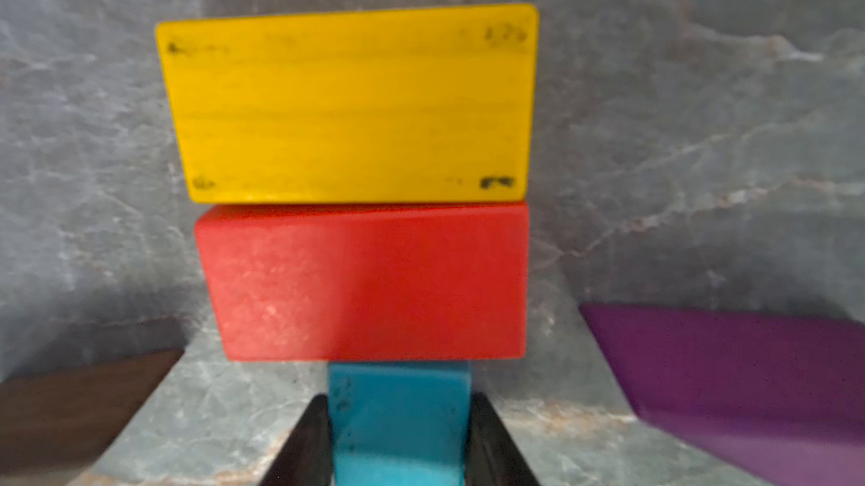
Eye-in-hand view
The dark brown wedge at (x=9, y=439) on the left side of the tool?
yes

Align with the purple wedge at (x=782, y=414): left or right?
It's right for the purple wedge at (x=782, y=414).

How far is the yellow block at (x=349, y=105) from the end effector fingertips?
The fingertips are 7.2 centimetres from the yellow block at (x=349, y=105).

